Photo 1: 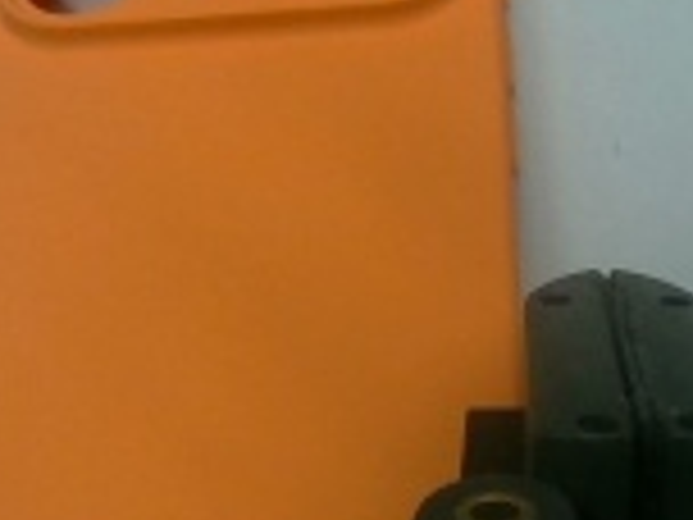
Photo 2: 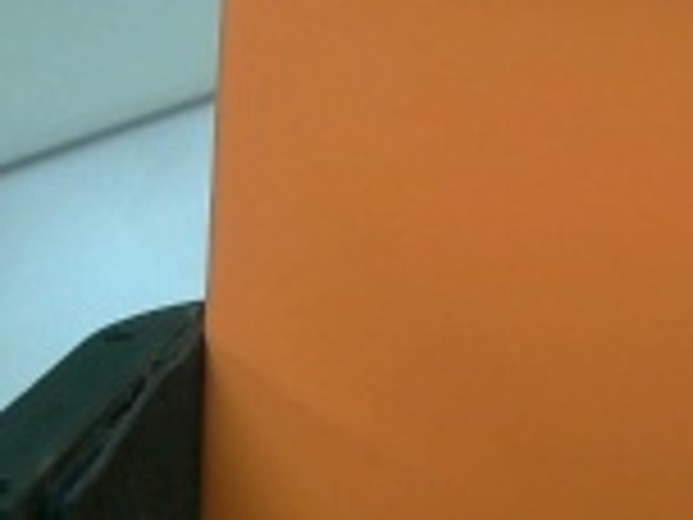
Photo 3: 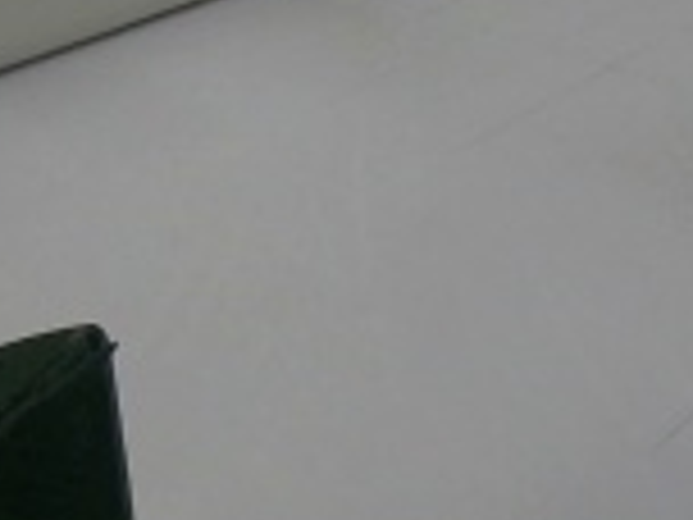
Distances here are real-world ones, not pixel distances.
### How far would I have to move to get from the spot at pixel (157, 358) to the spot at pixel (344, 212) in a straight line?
2.7 inches

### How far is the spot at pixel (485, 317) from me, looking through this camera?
9.0 inches

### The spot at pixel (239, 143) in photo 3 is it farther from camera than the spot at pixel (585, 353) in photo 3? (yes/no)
yes

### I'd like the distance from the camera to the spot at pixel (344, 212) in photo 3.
10.9 inches

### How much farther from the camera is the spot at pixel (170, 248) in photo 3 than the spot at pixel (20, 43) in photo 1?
5.2 inches

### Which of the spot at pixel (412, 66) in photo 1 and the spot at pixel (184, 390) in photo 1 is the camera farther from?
the spot at pixel (412, 66) in photo 1

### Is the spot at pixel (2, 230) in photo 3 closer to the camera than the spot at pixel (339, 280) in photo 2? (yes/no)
no

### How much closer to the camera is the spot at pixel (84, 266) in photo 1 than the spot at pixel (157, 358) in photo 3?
4.8 inches

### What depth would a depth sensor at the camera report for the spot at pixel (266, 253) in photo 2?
3.2 inches

